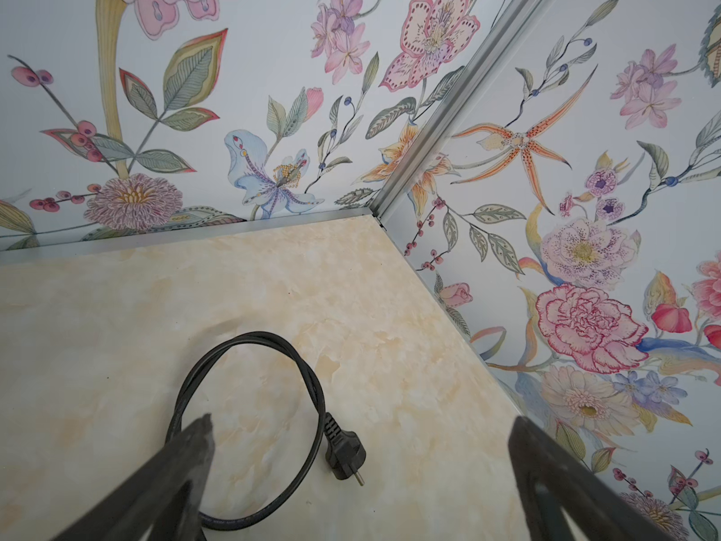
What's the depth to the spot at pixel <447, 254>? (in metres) approximately 0.639 metres
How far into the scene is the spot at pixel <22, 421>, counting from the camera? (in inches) approximately 8.7 inches
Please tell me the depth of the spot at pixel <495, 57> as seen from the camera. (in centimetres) approximately 48.9 centimetres
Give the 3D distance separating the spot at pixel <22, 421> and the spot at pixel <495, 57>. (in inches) approximately 27.1 inches
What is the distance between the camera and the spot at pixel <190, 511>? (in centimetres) approximately 8.4 centimetres
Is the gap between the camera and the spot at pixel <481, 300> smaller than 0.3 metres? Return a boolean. false
